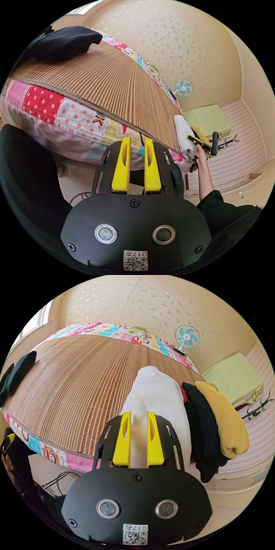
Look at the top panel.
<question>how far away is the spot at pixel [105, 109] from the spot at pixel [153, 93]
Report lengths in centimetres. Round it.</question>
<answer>I'd say 61 cm.</answer>
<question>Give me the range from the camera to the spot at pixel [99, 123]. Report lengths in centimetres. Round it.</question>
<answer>That's 20 cm.</answer>
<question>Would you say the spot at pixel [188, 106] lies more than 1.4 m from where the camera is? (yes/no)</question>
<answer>yes</answer>
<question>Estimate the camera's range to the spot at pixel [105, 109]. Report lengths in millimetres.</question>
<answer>Looks like 211 mm.</answer>
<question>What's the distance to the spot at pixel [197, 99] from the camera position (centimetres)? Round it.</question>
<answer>The camera is 198 cm from the spot at pixel [197, 99].</answer>
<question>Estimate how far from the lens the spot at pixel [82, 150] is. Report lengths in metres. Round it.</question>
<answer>0.24 m.</answer>
